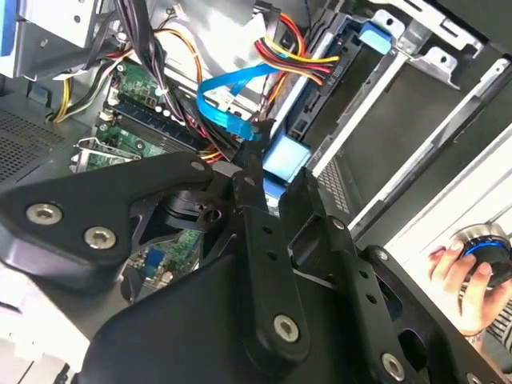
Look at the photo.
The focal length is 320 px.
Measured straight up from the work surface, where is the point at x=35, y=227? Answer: 29.5 centimeters
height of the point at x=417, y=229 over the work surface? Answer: 0.0 centimeters
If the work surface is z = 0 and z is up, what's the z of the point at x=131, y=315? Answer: 30.4 centimeters
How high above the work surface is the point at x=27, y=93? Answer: 0.0 centimeters
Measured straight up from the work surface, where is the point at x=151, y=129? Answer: 3.5 centimeters
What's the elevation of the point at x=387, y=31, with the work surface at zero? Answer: 15.9 centimeters
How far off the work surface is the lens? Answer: 34.2 centimeters
